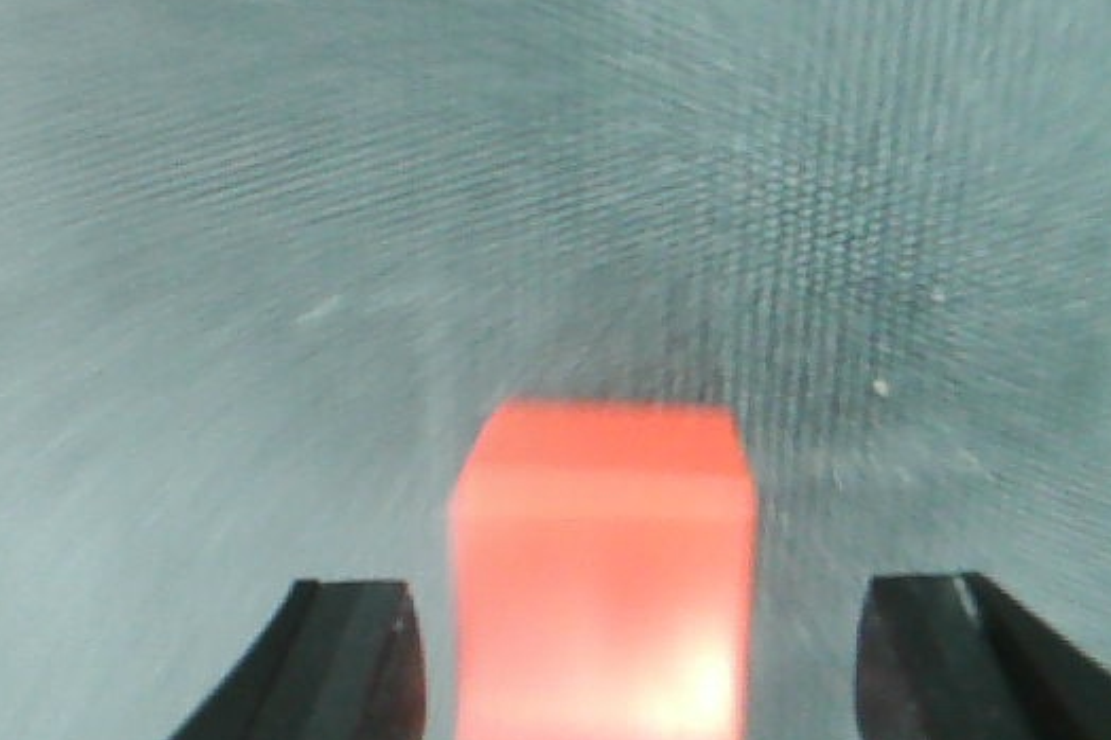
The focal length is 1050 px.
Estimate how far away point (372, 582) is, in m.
0.108
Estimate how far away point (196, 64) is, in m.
0.146
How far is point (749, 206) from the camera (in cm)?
15.0
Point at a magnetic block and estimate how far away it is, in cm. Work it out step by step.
Position in the image: (603, 586)
Opposite edges: (453, 584), (752, 590)
Size in pixels = √((752 - 453)² + (590 - 584)²) = 299 px
True size ≈ 3.6 cm
Depth = focal length × true size / size in pixels = 1050 × 3.6 / 299 = 12.6 cm
